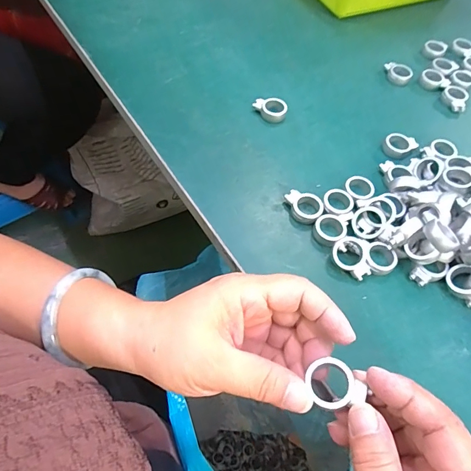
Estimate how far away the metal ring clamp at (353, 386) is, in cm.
19.8
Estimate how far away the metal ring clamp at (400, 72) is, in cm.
43.1
